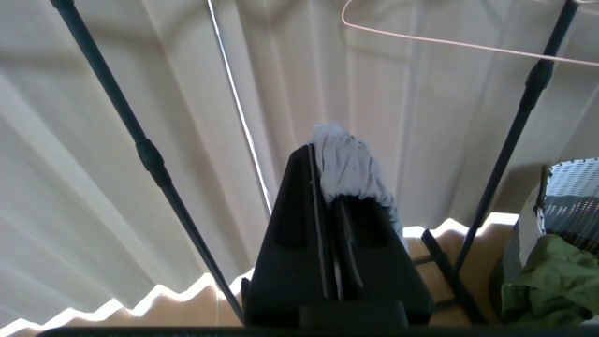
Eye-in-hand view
Could you check which is nearer to the camera, the point at (556, 127) or the point at (441, 85)? Answer: The point at (441, 85)
What's the camera's distance to the point at (498, 24)? Roughly is fine. Spell it out. Answer: Twenty-seven inches
How far off is the point at (75, 221) from the point at (498, 24)? Roughly is fine. Spell it out. Answer: Forty-seven inches
